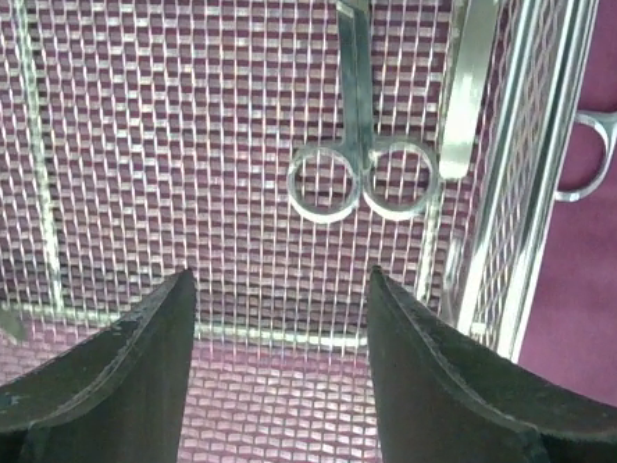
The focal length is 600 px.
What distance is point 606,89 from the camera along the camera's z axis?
0.198m

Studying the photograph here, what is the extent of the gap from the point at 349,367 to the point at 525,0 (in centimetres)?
16.1

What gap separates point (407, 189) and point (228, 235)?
0.232 ft

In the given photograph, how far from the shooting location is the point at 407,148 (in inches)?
8.31

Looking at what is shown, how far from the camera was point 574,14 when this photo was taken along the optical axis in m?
0.130

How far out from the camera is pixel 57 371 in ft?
0.281

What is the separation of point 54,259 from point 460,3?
184mm

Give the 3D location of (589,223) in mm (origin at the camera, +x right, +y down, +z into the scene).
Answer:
(101, -3, 218)

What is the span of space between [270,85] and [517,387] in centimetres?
15.1

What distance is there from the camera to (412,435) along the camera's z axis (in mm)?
98

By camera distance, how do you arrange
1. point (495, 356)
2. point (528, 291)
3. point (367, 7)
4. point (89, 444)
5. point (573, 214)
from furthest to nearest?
1. point (573, 214)
2. point (367, 7)
3. point (528, 291)
4. point (495, 356)
5. point (89, 444)

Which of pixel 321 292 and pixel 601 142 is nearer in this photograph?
pixel 601 142

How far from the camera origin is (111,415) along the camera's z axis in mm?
76

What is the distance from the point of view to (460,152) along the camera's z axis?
0.688 feet

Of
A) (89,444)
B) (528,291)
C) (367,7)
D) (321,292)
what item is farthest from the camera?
(321,292)

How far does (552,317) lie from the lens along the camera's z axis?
9.26 inches

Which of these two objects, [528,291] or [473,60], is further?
[473,60]

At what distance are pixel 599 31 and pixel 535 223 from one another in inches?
3.18

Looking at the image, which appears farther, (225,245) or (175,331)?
(225,245)

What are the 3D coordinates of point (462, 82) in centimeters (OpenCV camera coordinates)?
(5.1, -5.0, 20.0)

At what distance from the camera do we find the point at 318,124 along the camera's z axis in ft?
0.693

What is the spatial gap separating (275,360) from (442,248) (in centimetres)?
8.4

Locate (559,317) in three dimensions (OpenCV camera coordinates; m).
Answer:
(0.096, 0.033, 0.235)
